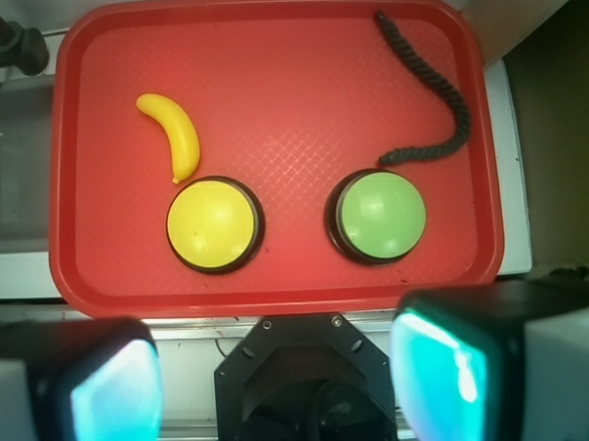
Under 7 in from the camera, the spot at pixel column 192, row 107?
No.

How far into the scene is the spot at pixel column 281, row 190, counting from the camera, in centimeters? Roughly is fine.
About 32 cm.

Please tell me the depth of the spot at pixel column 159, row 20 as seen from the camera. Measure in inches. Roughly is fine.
About 13 in.

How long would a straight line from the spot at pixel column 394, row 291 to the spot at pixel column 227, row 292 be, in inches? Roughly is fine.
About 6 in.

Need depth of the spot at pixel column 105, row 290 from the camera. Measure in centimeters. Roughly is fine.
About 30 cm.

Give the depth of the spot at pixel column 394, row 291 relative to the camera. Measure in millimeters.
About 312 mm.

